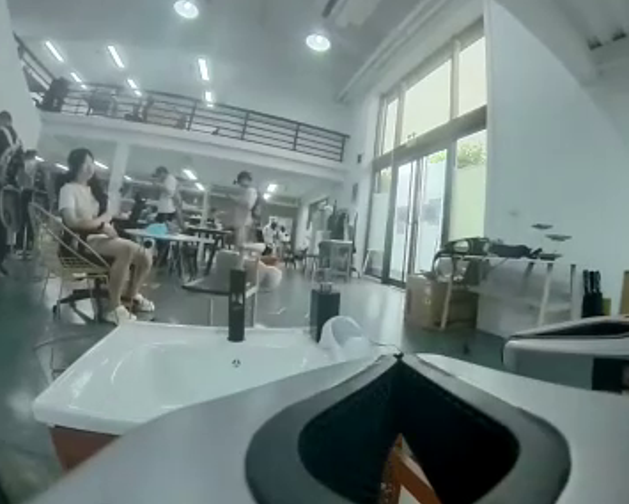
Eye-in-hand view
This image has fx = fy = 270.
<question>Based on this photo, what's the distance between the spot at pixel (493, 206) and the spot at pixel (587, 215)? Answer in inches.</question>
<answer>40.9in.</answer>
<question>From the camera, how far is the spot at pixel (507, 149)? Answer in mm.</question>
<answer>2201mm.</answer>
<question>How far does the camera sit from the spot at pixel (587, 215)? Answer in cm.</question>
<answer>142.1cm.</answer>
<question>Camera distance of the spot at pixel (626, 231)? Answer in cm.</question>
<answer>110.9cm.</answer>
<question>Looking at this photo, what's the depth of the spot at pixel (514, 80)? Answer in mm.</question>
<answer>2027mm.</answer>
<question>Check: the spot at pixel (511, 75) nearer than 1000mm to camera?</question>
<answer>Nope.</answer>
